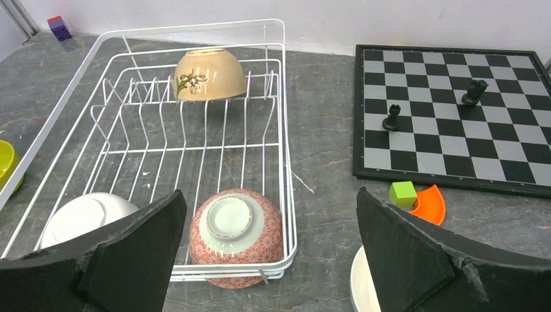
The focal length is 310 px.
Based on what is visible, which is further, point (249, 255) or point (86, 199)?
point (86, 199)

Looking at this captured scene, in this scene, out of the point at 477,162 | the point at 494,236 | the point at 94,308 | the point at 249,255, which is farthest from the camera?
the point at 477,162

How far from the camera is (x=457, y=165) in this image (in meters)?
0.41

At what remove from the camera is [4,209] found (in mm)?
437

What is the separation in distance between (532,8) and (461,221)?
0.40 m

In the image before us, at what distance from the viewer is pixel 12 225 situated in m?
0.42

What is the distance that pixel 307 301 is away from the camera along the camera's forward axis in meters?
0.34

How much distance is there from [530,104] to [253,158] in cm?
43.7

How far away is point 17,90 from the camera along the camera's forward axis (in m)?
0.62

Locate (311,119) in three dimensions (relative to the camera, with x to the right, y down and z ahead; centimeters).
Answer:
(6.0, -6.1, 51.2)

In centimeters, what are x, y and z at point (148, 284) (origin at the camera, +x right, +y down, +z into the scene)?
(-4.4, 4.5, 10.4)

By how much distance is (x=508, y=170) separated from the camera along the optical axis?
40.2 centimetres

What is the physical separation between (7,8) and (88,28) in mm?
193

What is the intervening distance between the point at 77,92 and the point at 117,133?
0.17m

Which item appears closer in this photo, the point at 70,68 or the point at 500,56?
the point at 500,56

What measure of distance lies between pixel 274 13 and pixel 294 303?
536 mm

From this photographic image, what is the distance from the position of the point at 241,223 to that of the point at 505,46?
59.0 cm

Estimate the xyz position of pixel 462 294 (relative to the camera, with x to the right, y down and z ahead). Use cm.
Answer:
(4.1, 3.1, 6.7)

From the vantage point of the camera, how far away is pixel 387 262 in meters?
0.11

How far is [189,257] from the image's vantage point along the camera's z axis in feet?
1.22

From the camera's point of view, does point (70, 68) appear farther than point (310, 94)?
Yes

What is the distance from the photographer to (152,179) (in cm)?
45.5

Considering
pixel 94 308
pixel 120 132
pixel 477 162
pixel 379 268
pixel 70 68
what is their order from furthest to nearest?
1. pixel 70 68
2. pixel 120 132
3. pixel 477 162
4. pixel 379 268
5. pixel 94 308
